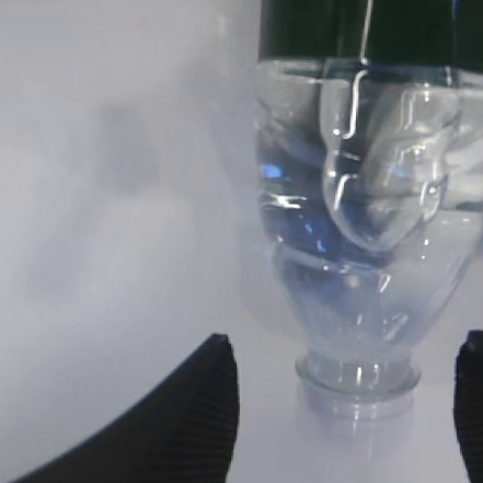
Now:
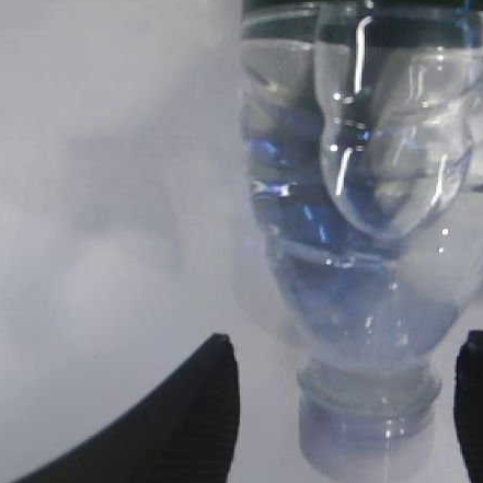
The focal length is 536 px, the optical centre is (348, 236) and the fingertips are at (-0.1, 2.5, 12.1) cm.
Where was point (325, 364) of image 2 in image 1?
[320, 356]
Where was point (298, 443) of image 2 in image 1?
[295, 423]
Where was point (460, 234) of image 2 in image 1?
[439, 245]
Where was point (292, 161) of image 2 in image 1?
[296, 179]
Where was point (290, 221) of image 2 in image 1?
[293, 233]
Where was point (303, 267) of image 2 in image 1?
[304, 271]
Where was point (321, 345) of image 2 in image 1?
[317, 339]
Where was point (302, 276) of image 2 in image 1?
[303, 279]
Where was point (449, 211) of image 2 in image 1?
[430, 225]
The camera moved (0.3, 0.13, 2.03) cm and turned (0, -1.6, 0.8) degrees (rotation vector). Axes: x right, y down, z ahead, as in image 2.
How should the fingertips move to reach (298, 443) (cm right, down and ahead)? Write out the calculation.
Match in image 1: (295, 423)
Lens distortion: small
With the camera's turn undone = (295, 423) rotated by (0, 1.6, -0.8) degrees = (313, 423)
Parallax in y = 423 - 443 = -20 px
Pixels from centre = 423 - 236 = 187 px
Depth = (focal length * move down - pixels from centre * move ahead) / parallax = (536 * 0.13 - 187 * 2.03) / (-20) = (69.68 - 379.61) / (-20) = -309.93 / (-20) = 15.5 cm
Right of the camera = (x - centre x) * depth / focal length = (298 - 348) * 15.5 / 536 = -1.4 cm
Down from the camera = (y - centre y) * depth / focal length = (443 - 236) * 15.5 / 536 = 6.0 cm
Offset = (right, down, depth) - fingertips = (-1.4, 6.0, 15.5) - (-0.1, 2.5, 12.1) = (-1.3, 3.5, 3.4) cm
Between the fingers? no
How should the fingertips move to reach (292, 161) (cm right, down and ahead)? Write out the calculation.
Match in image 1: (296, 179)
Lens distortion: small
With the camera's turn undone = (296, 179) rotated by (0, 1.6, -0.8) degrees = (310, 180)
Parallax in y = 180 - 161 = 19 px
Pixels from centre = 180 - 236 = -56 px
Depth = (focal length * move down - pixels from centre * move ahead) / parallax = (536 * 0.13 - (-56) * 2.03) / 19 = (69.68 - (-113.68)) / 19 = 183.36 / 19 = 9.7 cm
Right of the camera = (x - centre x) * depth / focal length = (292 - 348) * 9.7 / 536 = -1.0 cm
Down from the camera = (y - centre y) * depth / focal length = (161 - 236) * 9.7 / 536 = -1.4 cm
Offset = (right, down, depth) - fingertips = (-1.0, -1.4, 9.7) - (-0.1, 2.5, 12.1) = (-0.9, -3.9, -2.4) cm
Between the fingers? no
